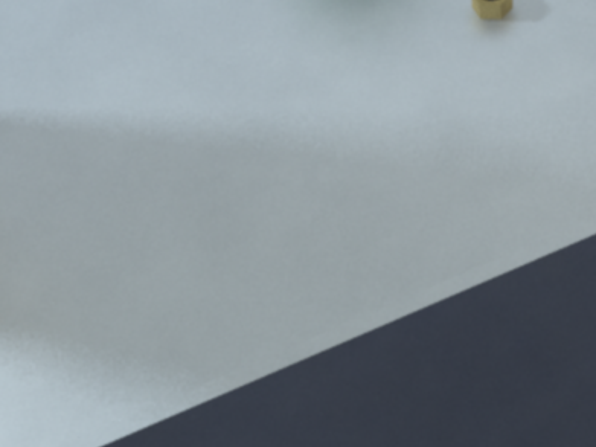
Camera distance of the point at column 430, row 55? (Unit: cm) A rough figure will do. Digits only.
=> 25
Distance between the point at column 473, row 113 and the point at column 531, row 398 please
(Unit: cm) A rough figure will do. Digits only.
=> 8
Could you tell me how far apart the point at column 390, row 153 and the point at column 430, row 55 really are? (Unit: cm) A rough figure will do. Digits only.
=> 3
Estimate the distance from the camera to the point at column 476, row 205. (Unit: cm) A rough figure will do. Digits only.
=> 22
